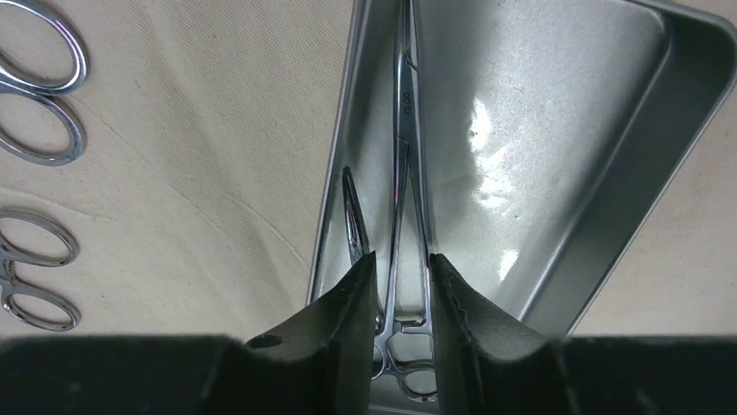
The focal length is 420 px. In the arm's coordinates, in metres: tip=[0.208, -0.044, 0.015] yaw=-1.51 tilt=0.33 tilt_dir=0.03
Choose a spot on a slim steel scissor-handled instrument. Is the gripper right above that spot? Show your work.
Slim steel scissor-handled instrument: pixel (38, 90)
Where the gripper would land: (402, 250)
Gap right in the image ~ -0.108 m
Gap up in the image ~ 0.061 m
Image right, in the arm's axes = (cos(yaw), sin(yaw)) = (cos(-1.51), sin(-1.51)) = (0.061, -0.998)
Image up, in the arm's axes = (-sin(yaw), cos(yaw)) = (0.998, 0.061)
Move = gap right * image right + gap up * image up = -0.108 * (0.061, -0.998) + 0.061 * (0.998, 0.061) = (0.054, 0.112) m
New position = tip + move = (0.208, -0.044) + (0.054, 0.112) = (0.262, 0.068) m
Length of the move = sqrt(0.054**2 + 0.112**2) = 0.124 m
Lined up (within 0.02 m)? 0.124 >= 0.02, so no
